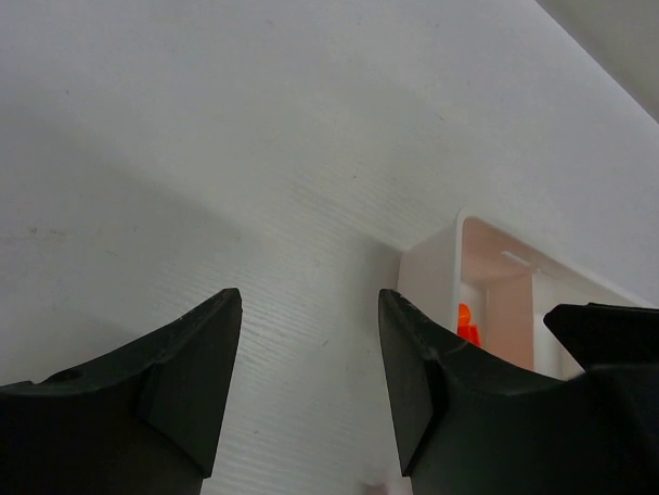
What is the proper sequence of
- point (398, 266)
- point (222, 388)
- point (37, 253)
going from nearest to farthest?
point (222, 388) → point (37, 253) → point (398, 266)

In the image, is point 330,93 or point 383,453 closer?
point 383,453

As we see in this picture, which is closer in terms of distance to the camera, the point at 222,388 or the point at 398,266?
the point at 222,388

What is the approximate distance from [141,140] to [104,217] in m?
0.045

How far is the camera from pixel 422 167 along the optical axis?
0.314 m

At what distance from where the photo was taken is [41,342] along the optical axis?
17.1 cm

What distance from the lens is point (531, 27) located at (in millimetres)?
470

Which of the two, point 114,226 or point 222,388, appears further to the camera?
point 114,226

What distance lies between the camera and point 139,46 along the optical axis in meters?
0.228

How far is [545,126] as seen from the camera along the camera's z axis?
16.64 inches

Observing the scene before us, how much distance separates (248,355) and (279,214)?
8.0 cm

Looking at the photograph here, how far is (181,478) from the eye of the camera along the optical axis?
8.8 cm

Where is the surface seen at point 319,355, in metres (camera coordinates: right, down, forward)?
(-0.006, 0.059, 0.231)

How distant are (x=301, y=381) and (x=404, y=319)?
12.7 cm

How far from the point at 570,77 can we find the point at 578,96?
0.078 feet

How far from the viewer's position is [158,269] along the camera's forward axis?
202 mm

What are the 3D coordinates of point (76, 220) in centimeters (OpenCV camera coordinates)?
(-11.4, -1.2, 19.0)

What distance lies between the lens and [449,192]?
0.322m

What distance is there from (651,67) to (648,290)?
0.319 metres

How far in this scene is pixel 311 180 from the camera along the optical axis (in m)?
0.260

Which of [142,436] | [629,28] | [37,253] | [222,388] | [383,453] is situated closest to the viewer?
[142,436]

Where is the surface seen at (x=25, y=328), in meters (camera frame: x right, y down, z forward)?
(-0.123, 0.033, 0.170)

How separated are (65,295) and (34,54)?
117 millimetres
